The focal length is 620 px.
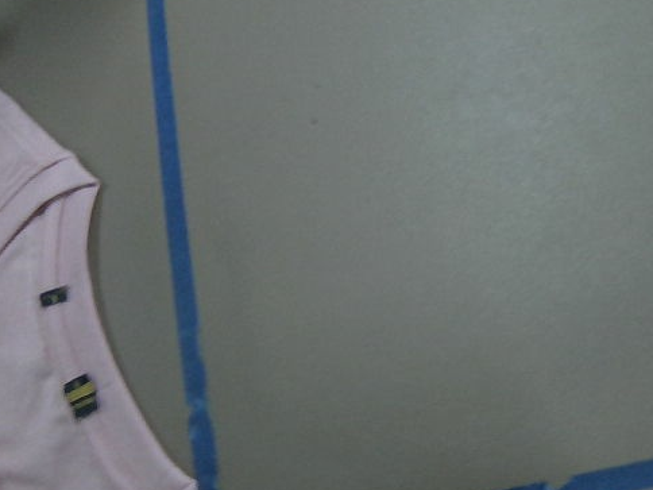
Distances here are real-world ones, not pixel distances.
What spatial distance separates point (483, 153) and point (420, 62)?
0.198 ft

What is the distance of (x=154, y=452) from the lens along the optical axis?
256 millimetres

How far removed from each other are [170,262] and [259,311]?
1.96 inches

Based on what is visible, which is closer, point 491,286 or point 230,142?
point 491,286

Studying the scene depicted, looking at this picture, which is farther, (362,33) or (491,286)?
(362,33)

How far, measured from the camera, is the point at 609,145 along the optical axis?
0.907ft

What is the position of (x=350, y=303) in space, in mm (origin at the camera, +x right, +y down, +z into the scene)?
(10, 25, 268)

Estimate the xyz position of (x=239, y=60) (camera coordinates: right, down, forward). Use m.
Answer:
(-0.045, -0.096, 0.329)

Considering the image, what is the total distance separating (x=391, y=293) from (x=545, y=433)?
8.3 centimetres

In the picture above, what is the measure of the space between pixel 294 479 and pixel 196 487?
0.039 meters

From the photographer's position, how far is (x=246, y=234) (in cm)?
29.0

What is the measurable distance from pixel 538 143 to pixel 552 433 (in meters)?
0.129

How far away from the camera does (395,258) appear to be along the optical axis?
10.73 inches

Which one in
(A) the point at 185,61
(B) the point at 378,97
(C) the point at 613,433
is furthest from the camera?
(A) the point at 185,61

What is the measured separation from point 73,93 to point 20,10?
7.5 cm

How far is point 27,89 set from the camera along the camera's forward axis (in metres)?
0.344

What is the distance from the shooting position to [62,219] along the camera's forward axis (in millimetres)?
308

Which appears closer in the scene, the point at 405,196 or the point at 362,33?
the point at 405,196

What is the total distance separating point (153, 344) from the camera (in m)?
0.276

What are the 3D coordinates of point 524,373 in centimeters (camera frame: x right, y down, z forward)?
(7.9, 5.1, 24.4)

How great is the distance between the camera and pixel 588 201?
0.268 meters

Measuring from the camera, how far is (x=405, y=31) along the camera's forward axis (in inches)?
12.58

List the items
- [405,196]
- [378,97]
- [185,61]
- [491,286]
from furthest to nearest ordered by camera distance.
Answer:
[185,61] → [378,97] → [405,196] → [491,286]
